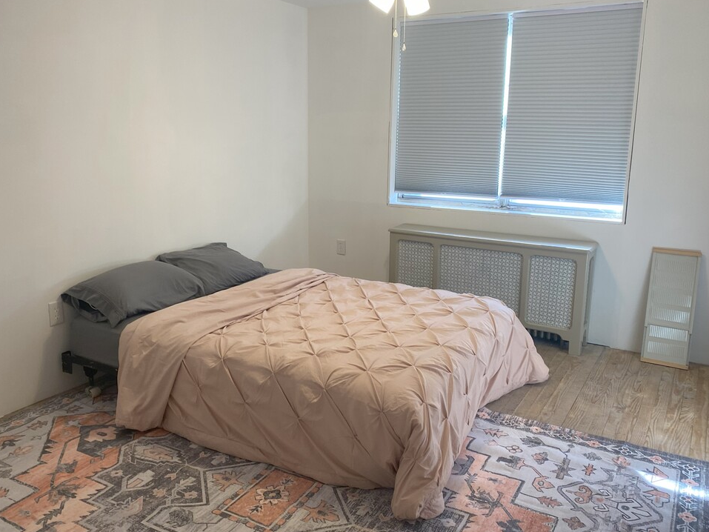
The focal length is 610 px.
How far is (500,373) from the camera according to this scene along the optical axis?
11.0 feet

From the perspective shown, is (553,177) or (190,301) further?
(553,177)

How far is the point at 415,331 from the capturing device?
10.1 ft

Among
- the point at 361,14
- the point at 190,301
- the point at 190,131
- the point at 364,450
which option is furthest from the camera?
the point at 361,14

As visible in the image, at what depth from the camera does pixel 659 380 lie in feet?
12.4

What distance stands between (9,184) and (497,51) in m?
3.30

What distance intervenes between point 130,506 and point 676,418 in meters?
2.72

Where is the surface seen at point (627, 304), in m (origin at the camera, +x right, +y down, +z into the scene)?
(1.84, 0.26, 4.20)

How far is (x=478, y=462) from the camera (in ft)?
9.23

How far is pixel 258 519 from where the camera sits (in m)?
2.37

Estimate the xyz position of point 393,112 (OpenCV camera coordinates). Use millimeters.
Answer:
(311, -1216, 4863)

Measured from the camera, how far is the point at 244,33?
4.40 m

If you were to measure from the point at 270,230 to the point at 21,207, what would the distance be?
215 cm

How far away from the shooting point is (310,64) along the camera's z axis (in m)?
5.08

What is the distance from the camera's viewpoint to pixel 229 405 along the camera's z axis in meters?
2.79

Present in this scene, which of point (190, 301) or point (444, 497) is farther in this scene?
point (190, 301)

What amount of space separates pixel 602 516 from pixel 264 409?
4.70 ft

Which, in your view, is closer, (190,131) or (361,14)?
(190,131)

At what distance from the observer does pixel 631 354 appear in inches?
165

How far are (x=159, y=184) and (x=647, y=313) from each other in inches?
128

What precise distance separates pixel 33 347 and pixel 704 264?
399 cm

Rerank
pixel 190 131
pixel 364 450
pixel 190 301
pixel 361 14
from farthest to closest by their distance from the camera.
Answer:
pixel 361 14 → pixel 190 131 → pixel 190 301 → pixel 364 450

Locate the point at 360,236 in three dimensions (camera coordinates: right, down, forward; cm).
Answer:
(5, -25, 517)
